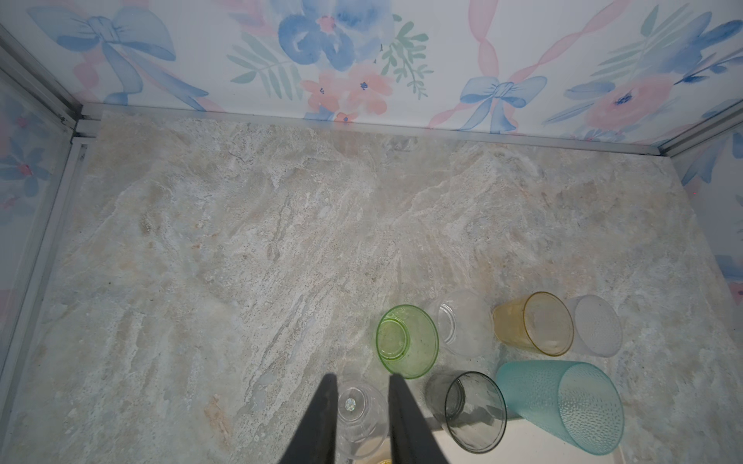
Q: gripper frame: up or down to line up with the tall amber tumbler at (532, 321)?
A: For pointing at the tall amber tumbler at (532, 321), the required vertical shift in the gripper's own frame is down.
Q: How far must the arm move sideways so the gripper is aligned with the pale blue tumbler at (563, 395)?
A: To be in line with the pale blue tumbler at (563, 395), the fingertips should slide 8.1 inches to the right.
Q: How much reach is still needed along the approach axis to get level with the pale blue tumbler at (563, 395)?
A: Projected onto the approach axis, the distance from the fingertips to the pale blue tumbler at (563, 395) comes to 4.3 inches.
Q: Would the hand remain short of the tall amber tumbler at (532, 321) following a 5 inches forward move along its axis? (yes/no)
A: yes
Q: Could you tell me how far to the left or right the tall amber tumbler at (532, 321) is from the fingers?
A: Taken left-right from the claw, the tall amber tumbler at (532, 321) is located 8.2 inches to the right.
